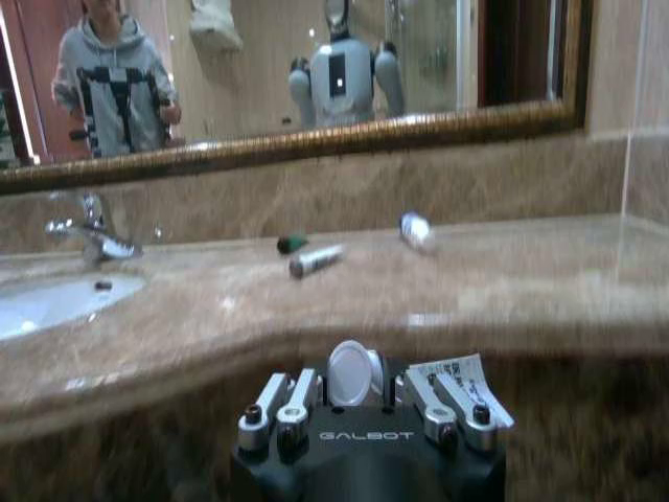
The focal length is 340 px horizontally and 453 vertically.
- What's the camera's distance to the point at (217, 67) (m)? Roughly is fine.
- 2.77 meters
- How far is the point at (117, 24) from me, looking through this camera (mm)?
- 1618 millimeters
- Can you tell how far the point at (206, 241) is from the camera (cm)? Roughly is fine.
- 84 centimeters
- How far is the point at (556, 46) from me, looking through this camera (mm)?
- 650 millimeters
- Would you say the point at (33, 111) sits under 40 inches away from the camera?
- No
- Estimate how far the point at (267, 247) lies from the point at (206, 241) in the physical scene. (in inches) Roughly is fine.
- 7 inches
